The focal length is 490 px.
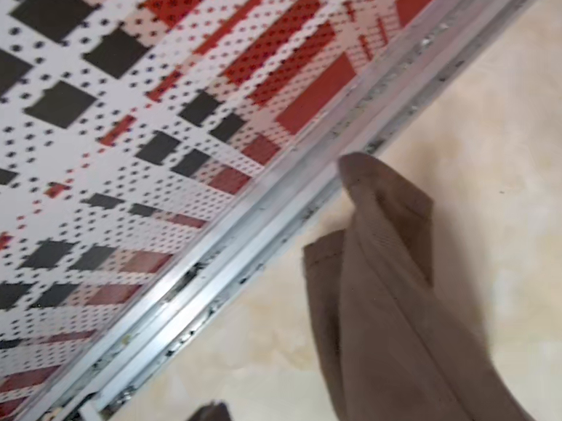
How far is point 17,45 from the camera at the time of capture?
7.78 inches

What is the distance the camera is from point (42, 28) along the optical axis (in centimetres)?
19.7

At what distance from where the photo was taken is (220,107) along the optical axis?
300 millimetres

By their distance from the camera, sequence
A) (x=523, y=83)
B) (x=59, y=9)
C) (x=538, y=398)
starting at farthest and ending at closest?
1. (x=523, y=83)
2. (x=538, y=398)
3. (x=59, y=9)

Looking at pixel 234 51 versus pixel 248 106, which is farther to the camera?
pixel 248 106

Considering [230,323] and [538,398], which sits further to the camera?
[230,323]

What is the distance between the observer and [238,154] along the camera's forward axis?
13.98 inches

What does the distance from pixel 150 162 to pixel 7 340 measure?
0.140m

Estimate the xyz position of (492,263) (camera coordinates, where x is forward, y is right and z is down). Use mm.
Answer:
(277, 127, 30)

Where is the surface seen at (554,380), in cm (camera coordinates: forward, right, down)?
(25.7, 15.3, 9.0)

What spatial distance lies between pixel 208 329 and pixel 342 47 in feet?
0.640

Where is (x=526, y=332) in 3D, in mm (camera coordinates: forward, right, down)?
(266, 141, 66)

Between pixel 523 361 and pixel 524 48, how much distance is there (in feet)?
0.599

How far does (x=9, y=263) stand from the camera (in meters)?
0.293

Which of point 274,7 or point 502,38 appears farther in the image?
point 502,38

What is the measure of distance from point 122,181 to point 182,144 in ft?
0.119

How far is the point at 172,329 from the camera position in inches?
14.71

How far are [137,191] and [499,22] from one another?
252mm

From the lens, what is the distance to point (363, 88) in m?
0.370

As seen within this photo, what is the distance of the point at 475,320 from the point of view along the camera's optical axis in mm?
277

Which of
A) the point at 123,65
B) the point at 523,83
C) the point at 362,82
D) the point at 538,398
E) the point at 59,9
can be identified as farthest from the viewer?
the point at 362,82

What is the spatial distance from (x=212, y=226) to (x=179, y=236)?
24 millimetres

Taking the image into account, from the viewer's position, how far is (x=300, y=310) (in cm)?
31.6
